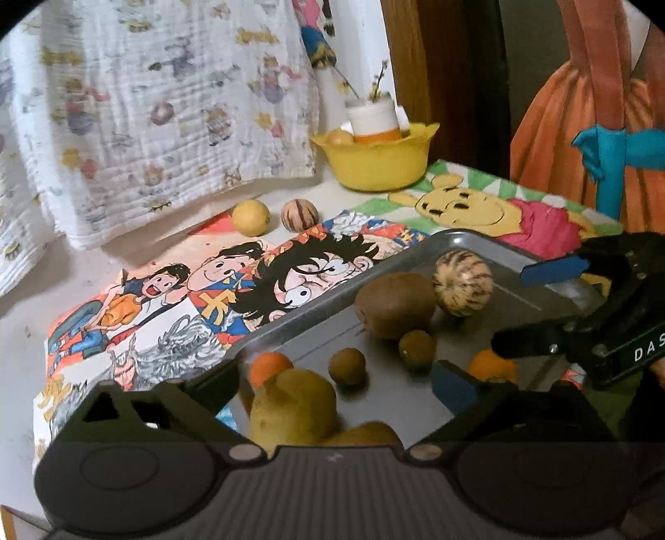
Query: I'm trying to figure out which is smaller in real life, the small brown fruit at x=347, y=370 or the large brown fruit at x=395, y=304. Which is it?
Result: The small brown fruit
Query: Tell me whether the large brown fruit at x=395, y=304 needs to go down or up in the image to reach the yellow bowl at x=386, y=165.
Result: Up
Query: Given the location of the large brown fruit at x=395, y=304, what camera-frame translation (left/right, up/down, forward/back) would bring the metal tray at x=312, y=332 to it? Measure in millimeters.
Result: Right: 64 mm, up: 27 mm and back: 47 mm
